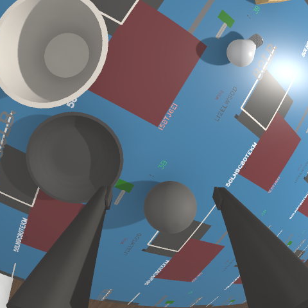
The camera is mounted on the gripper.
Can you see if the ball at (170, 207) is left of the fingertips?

nope

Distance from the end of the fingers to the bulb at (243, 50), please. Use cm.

15.2 cm

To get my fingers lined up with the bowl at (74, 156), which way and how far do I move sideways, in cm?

left by 8.2 cm

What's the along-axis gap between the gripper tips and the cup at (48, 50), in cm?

7.1 cm

